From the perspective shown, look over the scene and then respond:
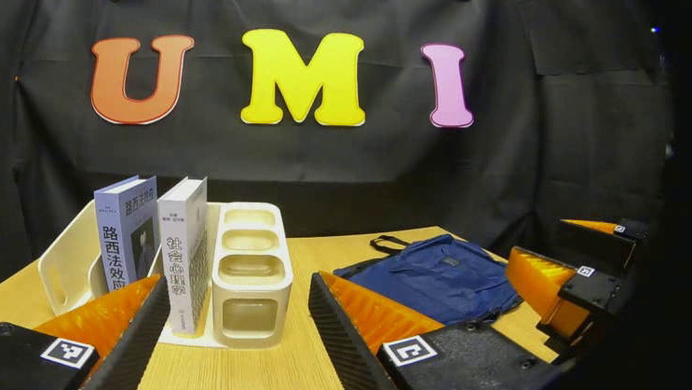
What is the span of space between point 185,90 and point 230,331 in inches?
24.98

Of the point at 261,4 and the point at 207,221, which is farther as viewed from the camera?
the point at 261,4

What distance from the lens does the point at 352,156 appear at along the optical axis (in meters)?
0.798

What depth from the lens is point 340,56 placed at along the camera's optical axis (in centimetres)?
71.8

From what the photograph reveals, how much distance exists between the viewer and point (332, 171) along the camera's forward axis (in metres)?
0.789

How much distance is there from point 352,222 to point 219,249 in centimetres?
53.0

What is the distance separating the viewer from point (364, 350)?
9.1 cm

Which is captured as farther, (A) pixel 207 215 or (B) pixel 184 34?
(B) pixel 184 34

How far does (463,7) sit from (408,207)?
2.399 feet

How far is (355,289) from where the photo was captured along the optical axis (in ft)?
0.447

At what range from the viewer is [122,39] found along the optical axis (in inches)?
19.81

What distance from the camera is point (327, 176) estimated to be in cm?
78.8

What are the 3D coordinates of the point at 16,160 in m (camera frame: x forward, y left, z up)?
(0.425, 0.899, 0.068)

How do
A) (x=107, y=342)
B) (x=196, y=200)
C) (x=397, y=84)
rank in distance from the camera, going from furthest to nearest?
(x=397, y=84) → (x=196, y=200) → (x=107, y=342)

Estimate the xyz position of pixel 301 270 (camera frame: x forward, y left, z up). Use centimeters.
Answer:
(62.4, 8.8, -18.7)

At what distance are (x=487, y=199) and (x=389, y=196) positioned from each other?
320 mm

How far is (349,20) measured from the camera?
27.60 inches

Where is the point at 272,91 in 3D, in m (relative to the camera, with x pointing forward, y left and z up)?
(0.688, 0.178, 0.297)

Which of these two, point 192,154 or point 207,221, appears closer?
point 207,221

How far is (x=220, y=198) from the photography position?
0.706m

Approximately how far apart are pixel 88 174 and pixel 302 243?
0.628 m

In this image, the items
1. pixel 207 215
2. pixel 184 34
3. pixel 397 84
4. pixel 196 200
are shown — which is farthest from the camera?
pixel 397 84

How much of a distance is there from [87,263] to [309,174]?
0.575 meters
